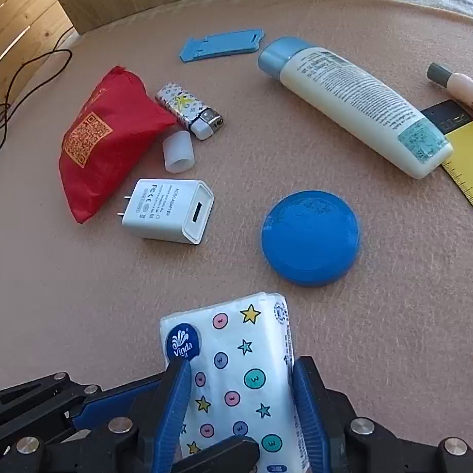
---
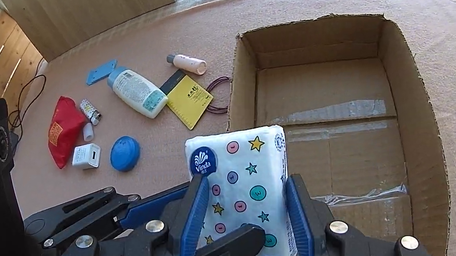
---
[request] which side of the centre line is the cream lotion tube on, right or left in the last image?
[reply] Left.
